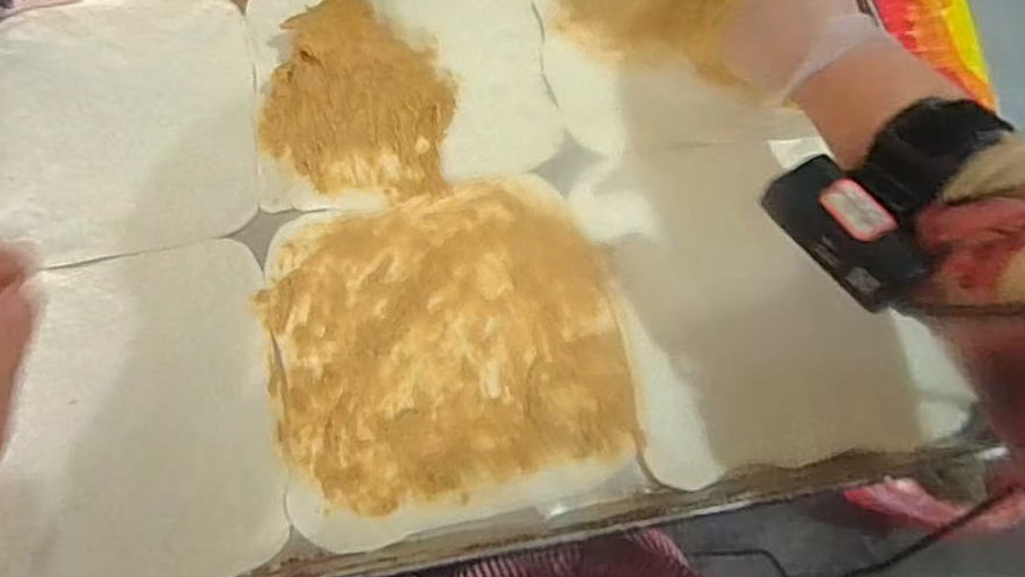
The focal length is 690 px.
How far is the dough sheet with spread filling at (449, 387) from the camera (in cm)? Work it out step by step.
Edges: (271, 399), (622, 327)
Real size: about 20.5 cm
Apparent size = sqrt((622 - 271)^2 + (399 - 327)^2) = 358 px
Distance = focal length * real size / apparent size = 690 * 20.5 / 358 = 39.5 cm
